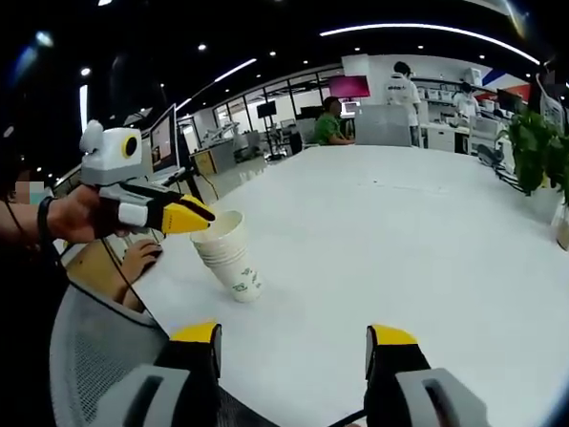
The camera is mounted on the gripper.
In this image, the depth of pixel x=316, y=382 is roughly 15 cm.
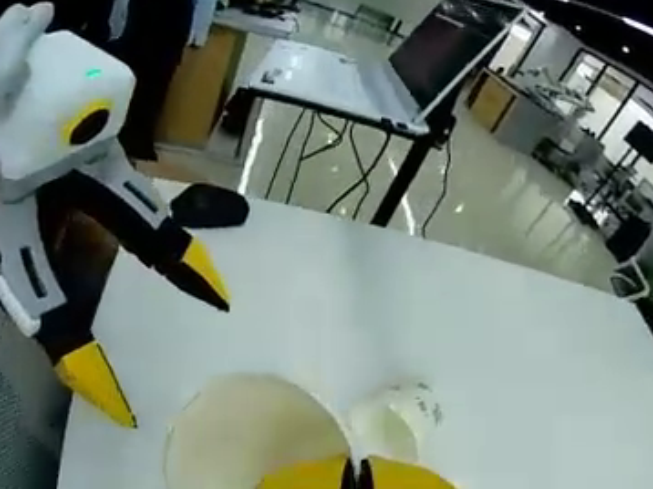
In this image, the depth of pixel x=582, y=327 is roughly 62 cm.
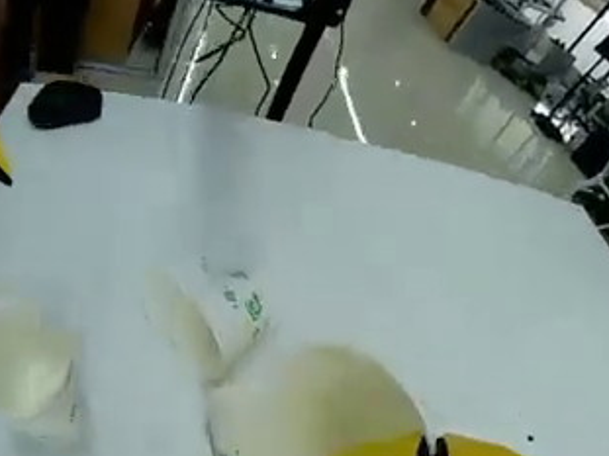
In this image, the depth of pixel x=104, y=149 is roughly 43 cm.
